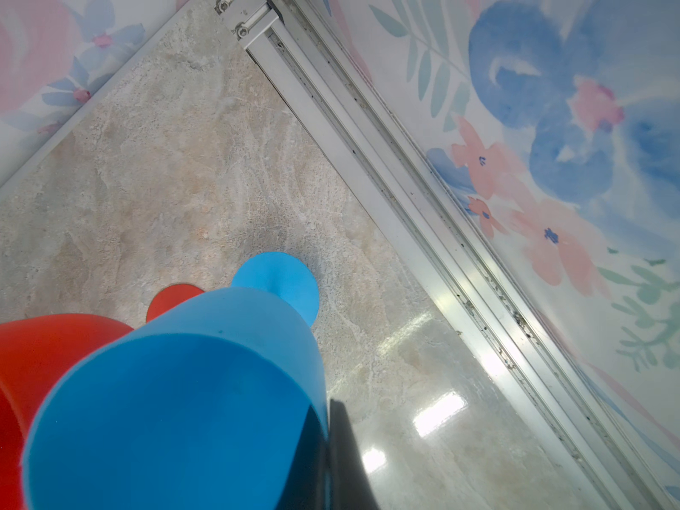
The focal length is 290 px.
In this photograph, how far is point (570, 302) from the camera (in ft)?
0.77

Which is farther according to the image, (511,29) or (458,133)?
(458,133)

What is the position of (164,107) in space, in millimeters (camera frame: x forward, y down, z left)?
(258, -129, 164)

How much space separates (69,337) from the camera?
0.446 ft

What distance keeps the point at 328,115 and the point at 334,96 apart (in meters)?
0.02

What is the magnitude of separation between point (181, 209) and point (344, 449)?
259 millimetres

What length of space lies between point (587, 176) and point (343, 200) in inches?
6.45

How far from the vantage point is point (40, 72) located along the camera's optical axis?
0.23 meters

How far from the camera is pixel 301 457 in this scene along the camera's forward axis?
69mm

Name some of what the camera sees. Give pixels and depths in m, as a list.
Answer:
- metal rail [403,177]: 0.296 m

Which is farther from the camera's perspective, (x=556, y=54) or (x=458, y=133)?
(x=458, y=133)

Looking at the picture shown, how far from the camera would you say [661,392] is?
206 millimetres

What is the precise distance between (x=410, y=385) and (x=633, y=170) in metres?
0.21

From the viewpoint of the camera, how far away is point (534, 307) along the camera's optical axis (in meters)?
0.30

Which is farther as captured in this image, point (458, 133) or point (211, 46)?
point (211, 46)

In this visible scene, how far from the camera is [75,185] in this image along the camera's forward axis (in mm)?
264

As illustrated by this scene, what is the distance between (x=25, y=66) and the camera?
0.22m

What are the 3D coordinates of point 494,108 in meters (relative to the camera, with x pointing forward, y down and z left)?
(0.171, -0.080, -0.089)
